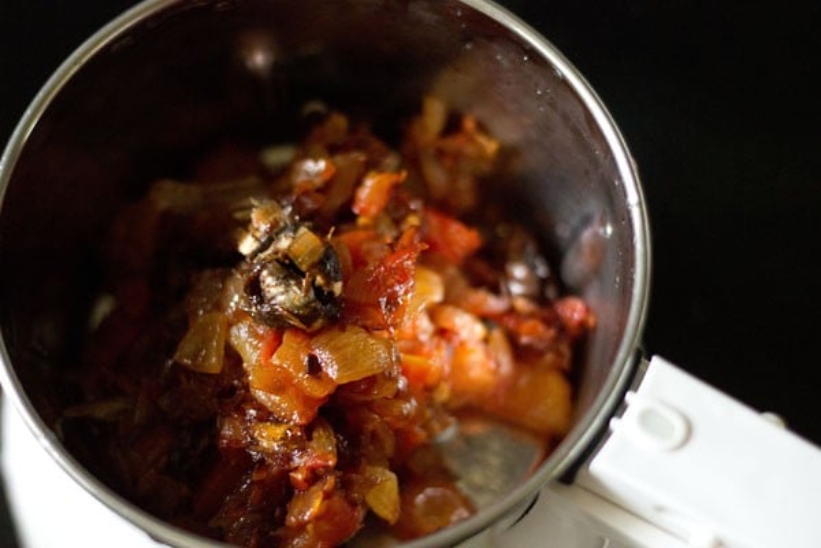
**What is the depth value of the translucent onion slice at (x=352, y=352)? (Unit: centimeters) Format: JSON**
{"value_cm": 25}

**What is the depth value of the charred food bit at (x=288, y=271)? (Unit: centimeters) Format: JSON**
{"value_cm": 25}

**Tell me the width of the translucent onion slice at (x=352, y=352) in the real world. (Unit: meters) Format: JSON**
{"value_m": 0.01}

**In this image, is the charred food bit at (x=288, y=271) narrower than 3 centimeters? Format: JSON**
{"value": true}

